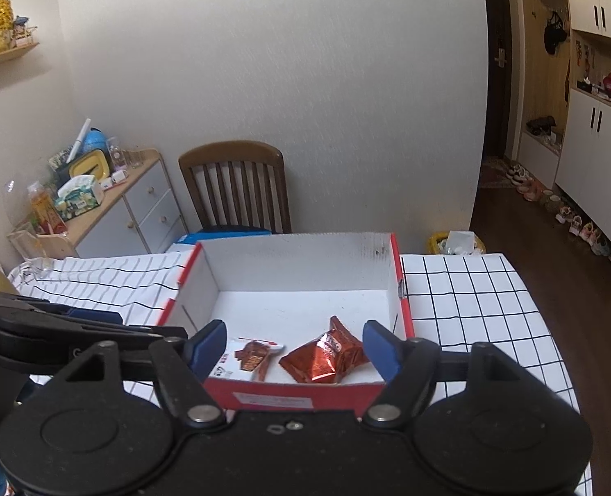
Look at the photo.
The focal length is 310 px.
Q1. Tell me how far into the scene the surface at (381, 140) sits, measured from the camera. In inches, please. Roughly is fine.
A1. approximately 41 in

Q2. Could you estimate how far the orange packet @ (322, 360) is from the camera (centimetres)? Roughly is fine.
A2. approximately 32 cm

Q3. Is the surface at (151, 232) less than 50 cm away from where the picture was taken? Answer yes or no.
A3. no

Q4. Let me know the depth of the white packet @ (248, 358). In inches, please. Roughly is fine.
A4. approximately 14 in

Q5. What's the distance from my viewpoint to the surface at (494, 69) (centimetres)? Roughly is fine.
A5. approximately 197 cm

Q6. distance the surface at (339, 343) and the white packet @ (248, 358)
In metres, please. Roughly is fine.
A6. approximately 0.11 m

